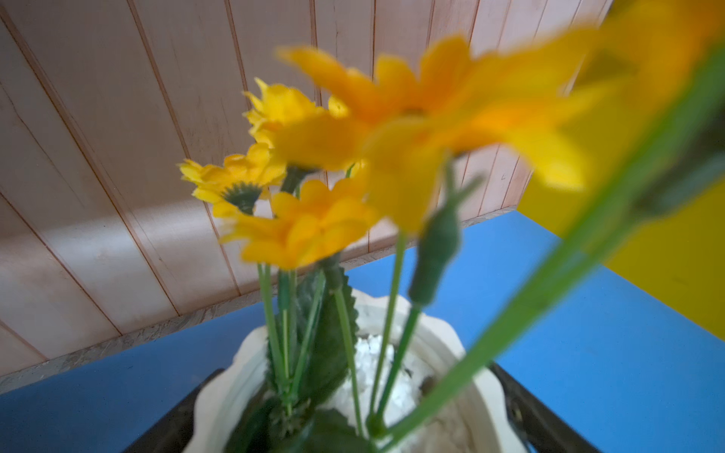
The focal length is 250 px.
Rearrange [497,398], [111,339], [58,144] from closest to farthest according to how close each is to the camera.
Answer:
[497,398]
[58,144]
[111,339]

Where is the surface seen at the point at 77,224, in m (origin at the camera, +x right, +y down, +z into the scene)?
(-0.264, -0.007, 0.240)

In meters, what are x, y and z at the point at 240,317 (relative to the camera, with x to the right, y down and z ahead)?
(-0.079, 0.054, 0.173)

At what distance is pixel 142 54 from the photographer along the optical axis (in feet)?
0.664

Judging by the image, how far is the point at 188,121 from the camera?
23.8 centimetres

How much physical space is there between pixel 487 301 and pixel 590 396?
67 millimetres

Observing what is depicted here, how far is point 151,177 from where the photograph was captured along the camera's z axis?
0.247 m

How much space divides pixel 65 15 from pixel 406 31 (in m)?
0.285

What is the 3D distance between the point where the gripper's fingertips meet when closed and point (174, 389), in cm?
10.9

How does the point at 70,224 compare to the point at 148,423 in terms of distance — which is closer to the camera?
the point at 148,423

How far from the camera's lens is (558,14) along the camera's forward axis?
35.2 cm

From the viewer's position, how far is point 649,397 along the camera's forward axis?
0.462 feet

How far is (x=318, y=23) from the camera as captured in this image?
241mm

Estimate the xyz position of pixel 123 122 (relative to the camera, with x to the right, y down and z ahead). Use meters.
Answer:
(-0.201, -0.089, 0.218)

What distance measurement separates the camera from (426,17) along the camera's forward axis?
280 mm

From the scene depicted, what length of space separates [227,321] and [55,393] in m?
0.088

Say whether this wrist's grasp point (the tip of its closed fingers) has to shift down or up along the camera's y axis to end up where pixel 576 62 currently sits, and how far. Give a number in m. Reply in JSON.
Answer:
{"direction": "up", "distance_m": 0.075}

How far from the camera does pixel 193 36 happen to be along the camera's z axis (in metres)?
0.209

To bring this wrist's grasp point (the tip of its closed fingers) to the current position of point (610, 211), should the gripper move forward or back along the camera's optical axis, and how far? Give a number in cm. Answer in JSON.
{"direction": "back", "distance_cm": 5.9}

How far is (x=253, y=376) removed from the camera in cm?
8.7

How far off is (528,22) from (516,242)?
30.4 centimetres

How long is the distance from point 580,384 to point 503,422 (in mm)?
121

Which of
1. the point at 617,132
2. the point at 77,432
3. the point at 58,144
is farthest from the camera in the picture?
the point at 58,144

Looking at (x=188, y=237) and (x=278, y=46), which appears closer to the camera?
(x=278, y=46)

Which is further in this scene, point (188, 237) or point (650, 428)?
point (188, 237)

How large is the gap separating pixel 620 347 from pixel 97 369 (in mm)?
321

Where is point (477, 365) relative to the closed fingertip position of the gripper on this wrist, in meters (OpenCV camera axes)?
(0.027, -0.023, -0.039)
